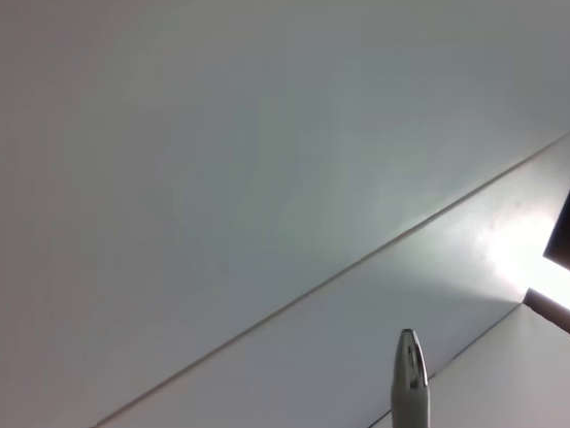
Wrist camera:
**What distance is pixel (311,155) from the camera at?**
About 49 cm.

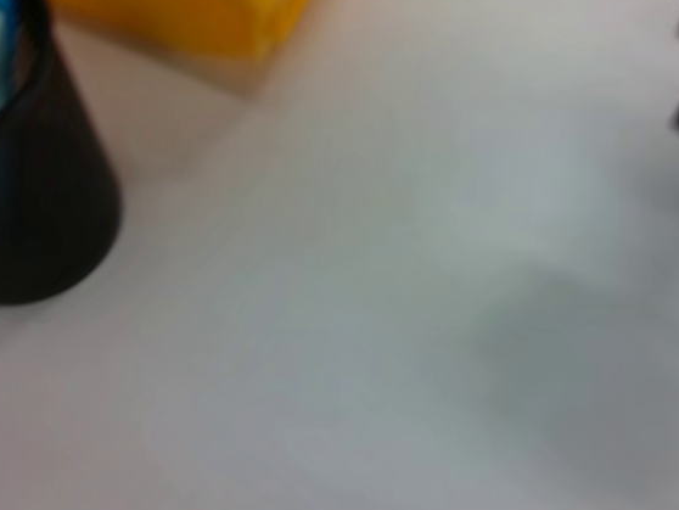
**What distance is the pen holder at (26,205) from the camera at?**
About 23 cm.

